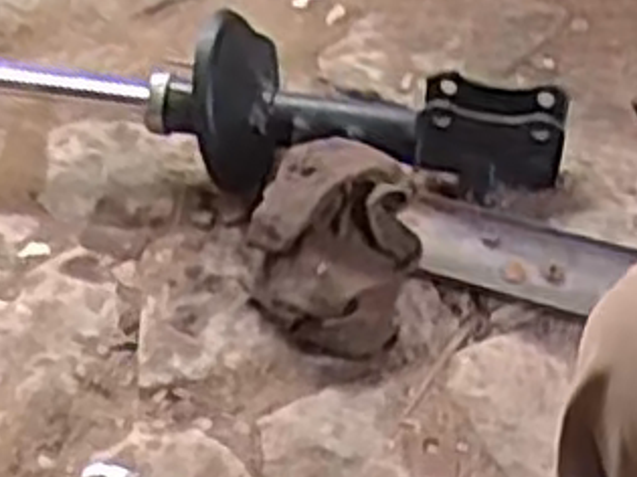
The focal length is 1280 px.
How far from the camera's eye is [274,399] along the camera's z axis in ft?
3.352

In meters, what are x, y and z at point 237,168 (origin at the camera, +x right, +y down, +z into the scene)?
(-0.073, -0.063, 1.167)

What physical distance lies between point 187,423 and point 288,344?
10.4 cm

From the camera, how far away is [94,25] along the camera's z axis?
140.3 centimetres

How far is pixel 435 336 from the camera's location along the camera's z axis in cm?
105.1

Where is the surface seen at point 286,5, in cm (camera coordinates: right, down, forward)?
(-3.5, -25.4, 140.6)

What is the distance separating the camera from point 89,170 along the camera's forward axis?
4.033 ft

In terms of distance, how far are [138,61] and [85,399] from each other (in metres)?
0.460

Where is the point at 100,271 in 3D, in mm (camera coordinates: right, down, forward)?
(-195, 30, 1151)

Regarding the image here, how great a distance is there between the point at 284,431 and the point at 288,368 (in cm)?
7.4

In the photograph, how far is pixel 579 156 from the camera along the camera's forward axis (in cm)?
118.3

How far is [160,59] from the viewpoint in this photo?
1.395m

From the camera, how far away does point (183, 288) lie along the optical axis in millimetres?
1116

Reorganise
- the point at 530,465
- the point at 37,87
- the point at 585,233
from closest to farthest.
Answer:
the point at 530,465, the point at 585,233, the point at 37,87

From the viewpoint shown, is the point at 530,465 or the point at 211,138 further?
the point at 211,138

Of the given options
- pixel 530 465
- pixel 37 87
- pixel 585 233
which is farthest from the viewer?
pixel 37 87

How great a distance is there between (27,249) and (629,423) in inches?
33.33

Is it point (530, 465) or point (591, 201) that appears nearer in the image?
point (530, 465)

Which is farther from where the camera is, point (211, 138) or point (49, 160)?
point (49, 160)

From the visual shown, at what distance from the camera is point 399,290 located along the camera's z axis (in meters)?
1.043

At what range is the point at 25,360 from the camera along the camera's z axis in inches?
42.79

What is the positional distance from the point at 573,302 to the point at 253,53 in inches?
14.62

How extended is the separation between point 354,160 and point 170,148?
26.9 cm
